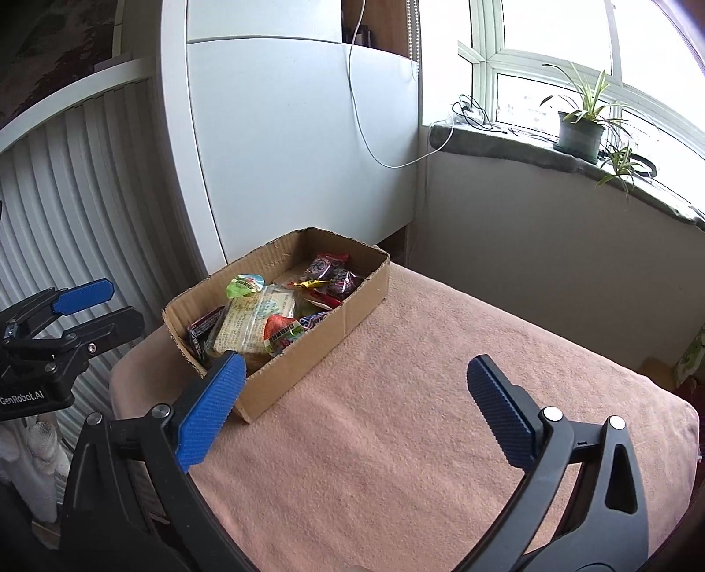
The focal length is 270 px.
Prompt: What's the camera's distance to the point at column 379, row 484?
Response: Depth: 177mm.

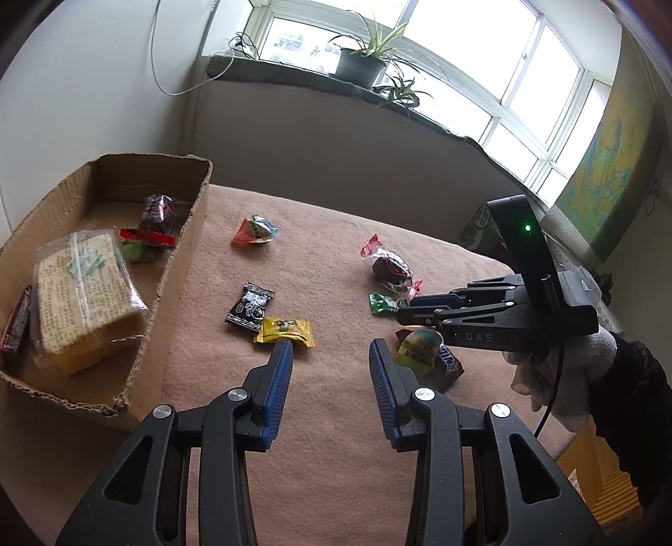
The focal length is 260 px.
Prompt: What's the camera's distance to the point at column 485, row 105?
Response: Depth: 1218mm.

